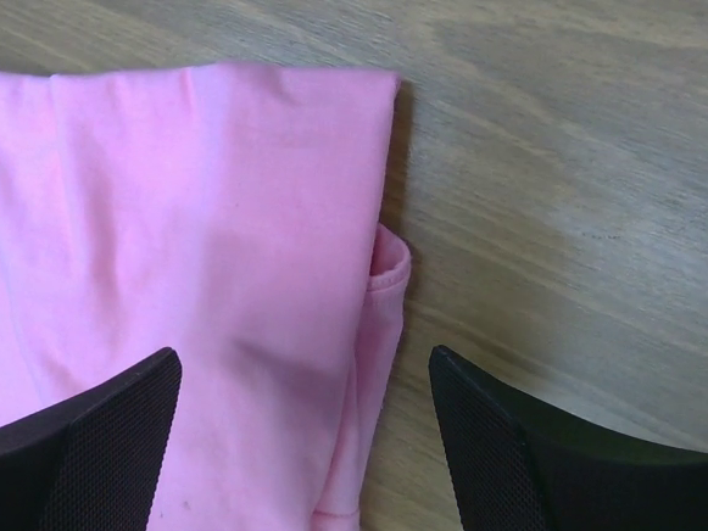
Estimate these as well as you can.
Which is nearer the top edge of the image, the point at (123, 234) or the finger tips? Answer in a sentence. The point at (123, 234) is closer to the top edge than the finger tips.
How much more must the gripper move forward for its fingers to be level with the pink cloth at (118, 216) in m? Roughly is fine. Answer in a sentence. The along-axis distance from the fingertips to the pink cloth at (118, 216) works out to 0.07 m.
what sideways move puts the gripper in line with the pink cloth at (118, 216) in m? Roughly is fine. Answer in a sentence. The off-center distance of the pink cloth at (118, 216) from the gripper centerline is 0.08 m to the left.
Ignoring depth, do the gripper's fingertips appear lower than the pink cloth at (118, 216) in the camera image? Yes.
